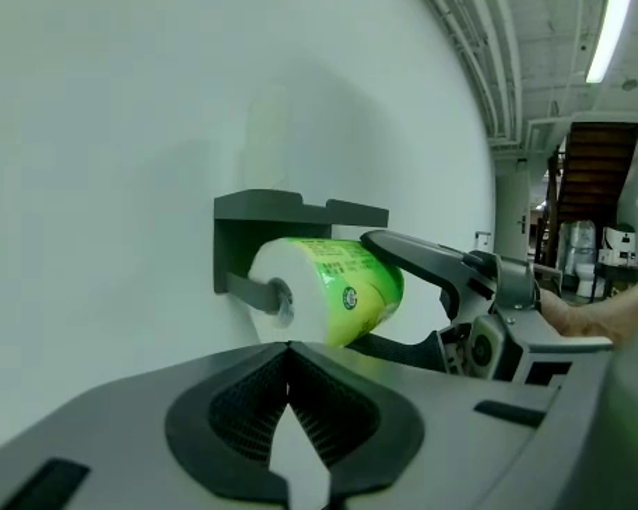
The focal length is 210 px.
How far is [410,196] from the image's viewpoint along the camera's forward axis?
477mm

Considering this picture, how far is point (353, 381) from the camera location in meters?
0.069

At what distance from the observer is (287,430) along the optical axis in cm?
30.6

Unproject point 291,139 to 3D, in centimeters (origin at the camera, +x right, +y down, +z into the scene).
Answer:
(-3.1, -14.1, 23.4)

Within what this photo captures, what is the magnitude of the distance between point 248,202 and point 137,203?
10.4cm

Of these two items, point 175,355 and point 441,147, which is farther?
point 441,147

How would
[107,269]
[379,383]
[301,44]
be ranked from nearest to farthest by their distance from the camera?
[379,383] < [107,269] < [301,44]

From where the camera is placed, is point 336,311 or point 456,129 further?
point 456,129

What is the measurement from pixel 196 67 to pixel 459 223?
107.2cm

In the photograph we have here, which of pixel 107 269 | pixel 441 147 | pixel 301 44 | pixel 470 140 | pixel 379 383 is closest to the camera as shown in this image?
pixel 379 383

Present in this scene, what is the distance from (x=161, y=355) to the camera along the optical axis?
0.164m

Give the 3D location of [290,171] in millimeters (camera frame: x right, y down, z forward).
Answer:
(-33, -100, 239)

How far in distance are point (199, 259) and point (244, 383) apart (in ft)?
0.492

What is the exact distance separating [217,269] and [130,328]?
100mm

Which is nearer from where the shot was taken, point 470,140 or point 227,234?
point 227,234

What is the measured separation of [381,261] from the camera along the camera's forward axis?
0.175 metres

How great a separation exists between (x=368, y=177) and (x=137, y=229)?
1.113 feet

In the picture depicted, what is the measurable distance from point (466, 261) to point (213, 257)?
221mm

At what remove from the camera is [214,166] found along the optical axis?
0.582 feet

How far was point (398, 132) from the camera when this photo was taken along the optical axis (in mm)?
412

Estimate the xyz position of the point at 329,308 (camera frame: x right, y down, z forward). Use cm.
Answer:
(0.7, 3.3, 12.8)

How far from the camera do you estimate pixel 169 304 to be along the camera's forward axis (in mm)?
167

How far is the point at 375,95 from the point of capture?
345 millimetres
